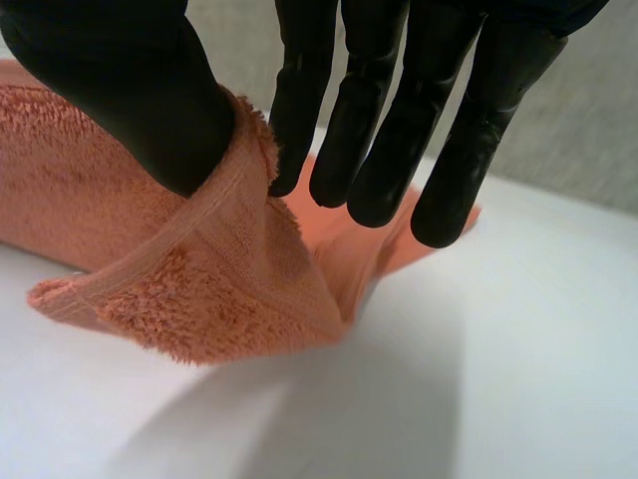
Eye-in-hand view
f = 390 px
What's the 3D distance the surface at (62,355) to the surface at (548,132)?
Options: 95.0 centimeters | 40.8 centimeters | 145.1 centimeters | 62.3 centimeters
62.3 centimeters
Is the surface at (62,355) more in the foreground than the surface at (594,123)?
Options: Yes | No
Yes
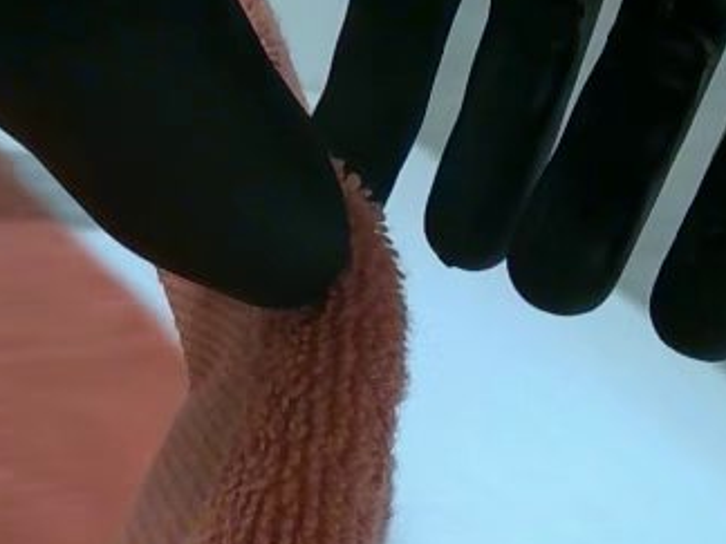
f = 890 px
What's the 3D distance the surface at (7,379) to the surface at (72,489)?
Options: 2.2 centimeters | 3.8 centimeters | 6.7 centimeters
6.7 centimeters
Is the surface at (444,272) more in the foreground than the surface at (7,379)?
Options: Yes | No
No
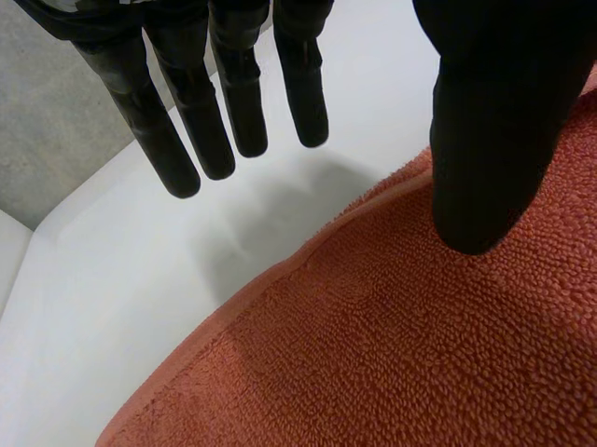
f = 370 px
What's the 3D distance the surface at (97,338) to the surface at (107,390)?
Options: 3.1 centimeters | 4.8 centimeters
4.8 centimeters
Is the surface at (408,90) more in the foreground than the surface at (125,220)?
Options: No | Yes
Yes
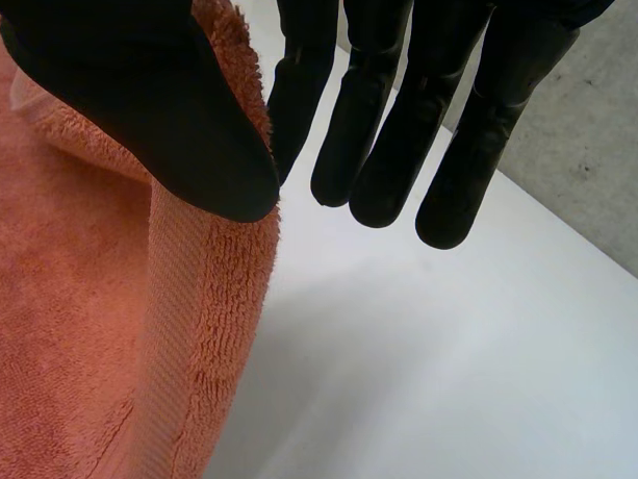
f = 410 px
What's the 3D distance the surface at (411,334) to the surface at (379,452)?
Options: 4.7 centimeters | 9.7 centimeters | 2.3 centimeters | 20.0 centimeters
9.7 centimeters
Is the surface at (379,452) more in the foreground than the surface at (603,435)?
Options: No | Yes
Yes
